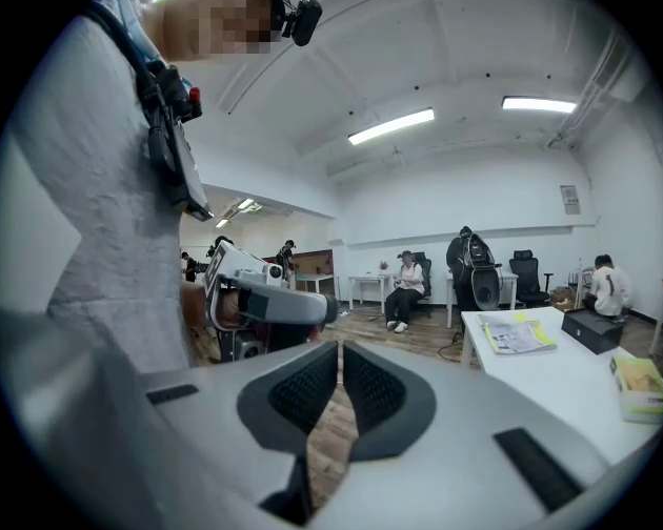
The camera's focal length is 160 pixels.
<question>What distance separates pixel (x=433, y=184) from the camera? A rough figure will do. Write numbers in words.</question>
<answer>two hundred fifty centimetres</answer>
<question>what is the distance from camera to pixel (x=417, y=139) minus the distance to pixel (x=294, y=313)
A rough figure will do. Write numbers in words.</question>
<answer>two hundred ten centimetres</answer>
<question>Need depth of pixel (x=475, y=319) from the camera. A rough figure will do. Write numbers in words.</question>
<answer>sixty-one centimetres</answer>
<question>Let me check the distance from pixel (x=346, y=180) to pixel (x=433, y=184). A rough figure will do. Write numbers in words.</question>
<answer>one hundred ninety-six centimetres</answer>
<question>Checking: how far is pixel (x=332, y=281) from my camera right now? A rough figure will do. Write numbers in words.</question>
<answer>four hundred eight centimetres</answer>
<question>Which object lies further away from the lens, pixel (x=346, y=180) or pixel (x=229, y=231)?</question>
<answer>pixel (x=229, y=231)</answer>
